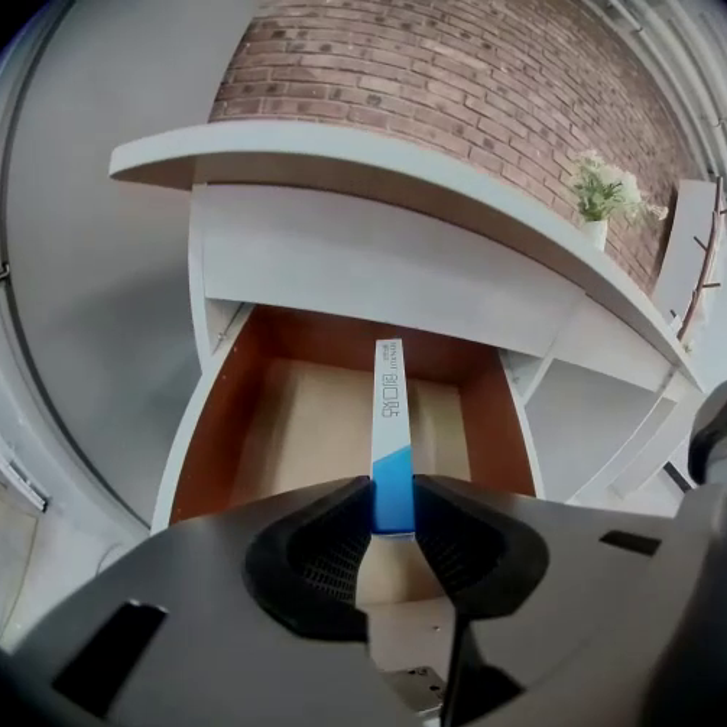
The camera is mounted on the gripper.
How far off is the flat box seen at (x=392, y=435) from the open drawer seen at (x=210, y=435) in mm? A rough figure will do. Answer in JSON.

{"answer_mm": 148}

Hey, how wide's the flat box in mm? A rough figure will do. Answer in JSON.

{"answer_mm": 22}

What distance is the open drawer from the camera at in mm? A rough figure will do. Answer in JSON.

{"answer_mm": 140}

